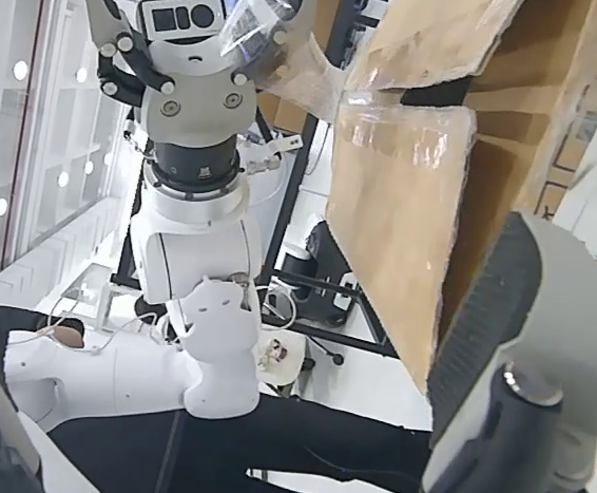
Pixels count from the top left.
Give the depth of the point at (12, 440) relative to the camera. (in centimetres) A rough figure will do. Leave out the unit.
7
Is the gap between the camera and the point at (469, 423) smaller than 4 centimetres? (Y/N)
N.
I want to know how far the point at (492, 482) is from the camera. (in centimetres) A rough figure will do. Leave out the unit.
7
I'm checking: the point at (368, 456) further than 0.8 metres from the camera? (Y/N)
Y.
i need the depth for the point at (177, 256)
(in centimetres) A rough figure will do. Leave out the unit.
37
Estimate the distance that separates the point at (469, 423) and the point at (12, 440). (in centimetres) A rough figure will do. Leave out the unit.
7
